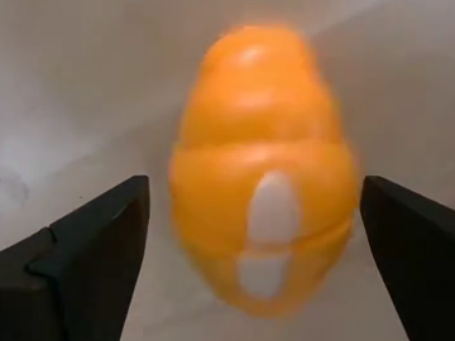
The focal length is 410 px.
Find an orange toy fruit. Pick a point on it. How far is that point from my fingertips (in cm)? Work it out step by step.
Where the fingertips would meet: pixel (264, 197), depth: about 11.0 cm
Orange toy fruit: pixel (264, 172), depth: about 8.1 cm
Ahead = object depth - fingertip depth = 8.1 - 11.0 = -2.9 cm
Right of the fingertips: about -0.3 cm
Down from the fingertips: about -1.0 cm
Total distance = sqrt(ahead^2 + right^2 + down^2) = sqrt((-2.9)^2 + (-0.3)^2 + (-1.0)^2) = 3.1 cm
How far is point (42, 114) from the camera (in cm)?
10.8
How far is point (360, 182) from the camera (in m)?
0.11
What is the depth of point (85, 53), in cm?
10.1
